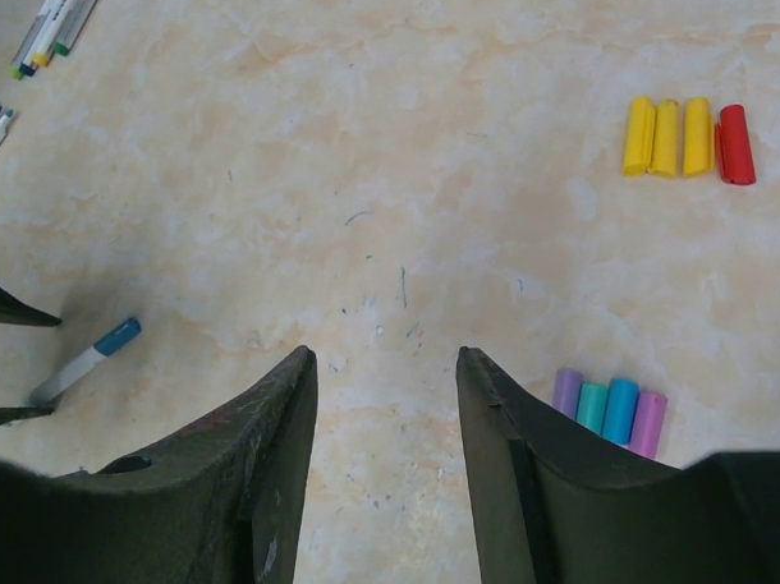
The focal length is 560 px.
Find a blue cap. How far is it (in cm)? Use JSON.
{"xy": [109, 344], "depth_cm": 36.5}
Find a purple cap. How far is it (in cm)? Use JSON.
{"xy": [569, 378], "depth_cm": 27.2}
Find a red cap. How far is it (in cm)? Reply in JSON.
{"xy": [730, 133], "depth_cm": 27.4}
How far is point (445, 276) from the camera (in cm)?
31.3
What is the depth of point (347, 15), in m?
0.379
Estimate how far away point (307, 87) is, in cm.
37.5
